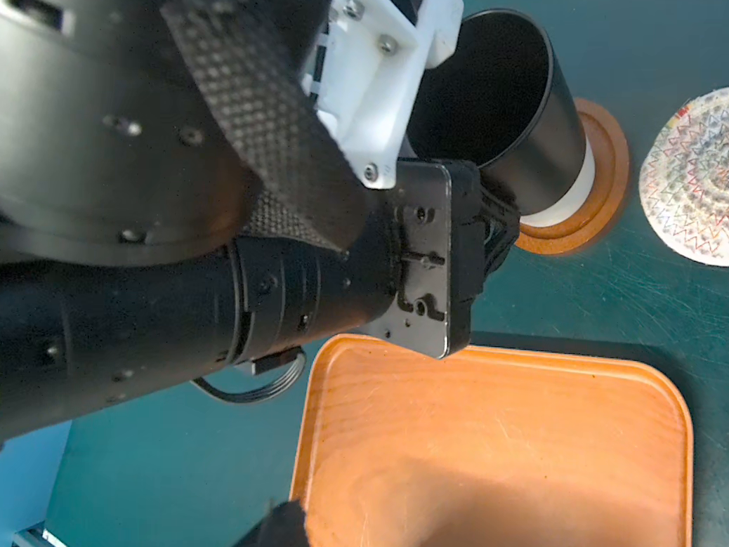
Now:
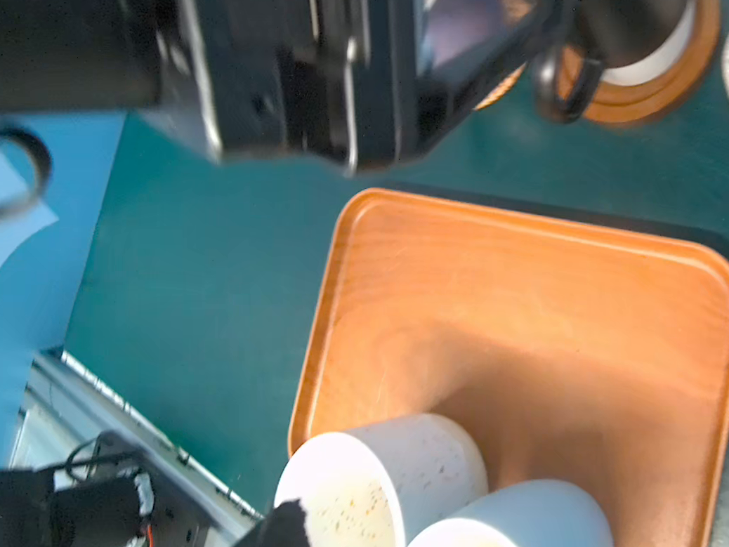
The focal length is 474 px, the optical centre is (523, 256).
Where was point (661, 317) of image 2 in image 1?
[617, 434]
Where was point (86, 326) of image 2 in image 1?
[68, 499]
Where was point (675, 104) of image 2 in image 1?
[604, 232]
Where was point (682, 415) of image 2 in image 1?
[649, 532]
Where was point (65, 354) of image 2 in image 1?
[46, 531]
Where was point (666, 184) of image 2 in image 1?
[605, 305]
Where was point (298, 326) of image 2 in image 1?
[280, 477]
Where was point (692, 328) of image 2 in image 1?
[646, 443]
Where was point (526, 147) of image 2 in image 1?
hidden
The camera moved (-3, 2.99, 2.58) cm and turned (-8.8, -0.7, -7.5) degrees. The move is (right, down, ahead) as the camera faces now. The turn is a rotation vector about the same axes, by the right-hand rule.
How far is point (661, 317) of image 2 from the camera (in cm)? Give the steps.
In image 1: (617, 434)
Lens distortion: small, but non-square pixels can throw off triangulation
Depth: about 27.2 cm
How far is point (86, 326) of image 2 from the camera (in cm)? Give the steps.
In image 1: (68, 499)
Lens distortion: small, but non-square pixels can throw off triangulation
Depth: about 57.0 cm
